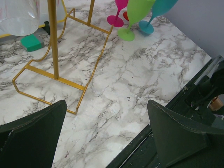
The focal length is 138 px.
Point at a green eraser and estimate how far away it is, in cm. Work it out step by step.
Location: (31, 42)
Edges: (23, 46), (42, 39)
Size in the image = √((42 - 23)² + (46 - 39)²) = 20 px
Actual size ≈ 5.5 cm
Depth = focal length × actual size / size in the image = 138 × 5.5 / 20 = 38.0 cm
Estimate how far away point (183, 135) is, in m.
0.07
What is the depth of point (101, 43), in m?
0.50
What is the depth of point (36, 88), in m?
0.35
